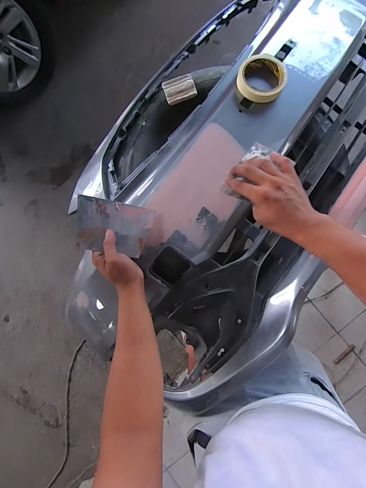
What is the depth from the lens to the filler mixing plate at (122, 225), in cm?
43.1
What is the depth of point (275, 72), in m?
0.454
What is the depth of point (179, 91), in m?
0.518
